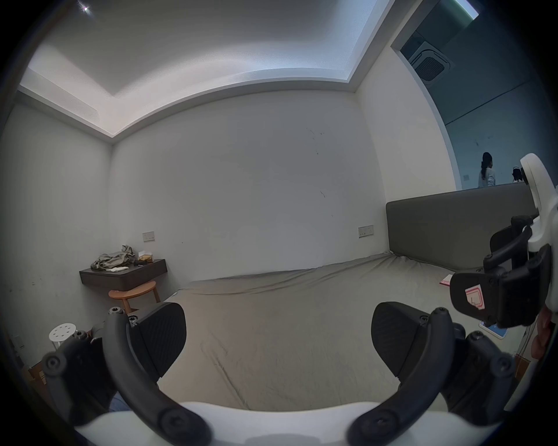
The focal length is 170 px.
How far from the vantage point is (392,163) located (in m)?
1.25

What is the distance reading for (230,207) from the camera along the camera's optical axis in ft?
4.64

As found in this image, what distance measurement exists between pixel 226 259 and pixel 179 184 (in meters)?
0.87

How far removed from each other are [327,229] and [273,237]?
19.14 inches

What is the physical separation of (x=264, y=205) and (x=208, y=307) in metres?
0.92

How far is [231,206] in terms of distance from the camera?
141.5cm

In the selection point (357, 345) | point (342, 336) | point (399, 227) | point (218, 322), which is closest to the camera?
point (357, 345)

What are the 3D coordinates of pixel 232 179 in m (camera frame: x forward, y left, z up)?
(1.411, 0.419, 0.394)

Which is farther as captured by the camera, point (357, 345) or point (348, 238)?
point (348, 238)

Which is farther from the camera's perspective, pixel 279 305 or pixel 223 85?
pixel 223 85

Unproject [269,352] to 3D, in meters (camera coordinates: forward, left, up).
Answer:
(0.495, 0.036, -0.480)

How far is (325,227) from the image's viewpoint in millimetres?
1441

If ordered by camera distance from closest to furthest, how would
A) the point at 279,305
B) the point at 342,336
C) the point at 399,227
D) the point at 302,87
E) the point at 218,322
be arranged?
the point at 342,336 → the point at 218,322 → the point at 279,305 → the point at 399,227 → the point at 302,87

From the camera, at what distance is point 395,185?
49.79 inches

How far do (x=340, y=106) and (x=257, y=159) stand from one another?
1122 millimetres

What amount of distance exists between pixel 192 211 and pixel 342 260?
1478mm

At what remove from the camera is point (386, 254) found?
1.37 meters

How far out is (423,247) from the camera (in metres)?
0.94

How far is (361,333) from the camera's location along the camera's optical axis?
19.77 inches

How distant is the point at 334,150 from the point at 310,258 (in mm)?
1044

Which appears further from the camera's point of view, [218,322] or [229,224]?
[229,224]

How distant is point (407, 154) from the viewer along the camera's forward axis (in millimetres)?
1029

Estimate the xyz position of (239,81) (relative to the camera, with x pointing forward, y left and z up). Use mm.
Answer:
(1289, 428, 1517)
